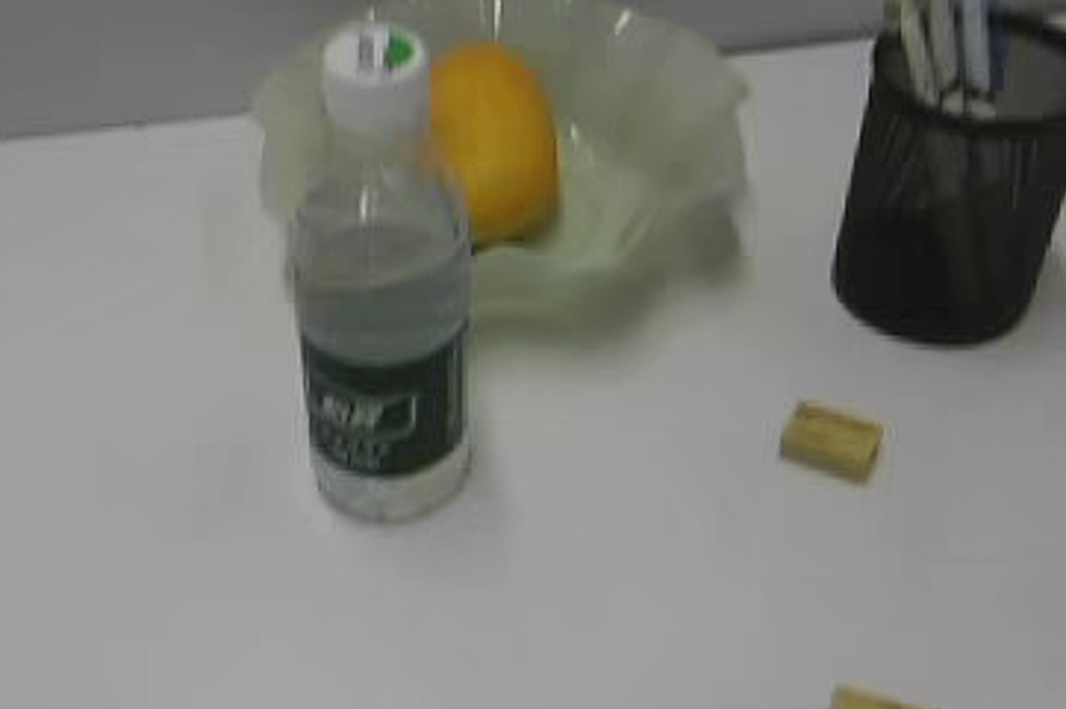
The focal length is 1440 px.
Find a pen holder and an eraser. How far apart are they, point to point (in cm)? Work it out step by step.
Pen holder: at (955, 195), depth ≈ 53.2 cm
Eraser: at (826, 439), depth ≈ 52.8 cm
Gap across the image ≈ 10.1 cm
Depth gap = 53.2 - 52.8 = 0.4 cm
Straight-line distance = sqrt(gap across the image^2 + depth gap^2) = sqrt(10.1^2 + 0.4^2) = 10.1 cm
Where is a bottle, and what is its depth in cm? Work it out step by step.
Pixel: (378, 233)
Edge pixels: (293, 272), (469, 272)
Span in the image = 469 - 293 = 176 px
Real span ≈ 5.8 cm
Distance from the camera = focal length * real span / span in the image = 1440 * 5.8 / 176 = 47.5 cm
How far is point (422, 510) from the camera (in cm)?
52.3
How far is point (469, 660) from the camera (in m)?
0.478
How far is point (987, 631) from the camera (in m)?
0.477
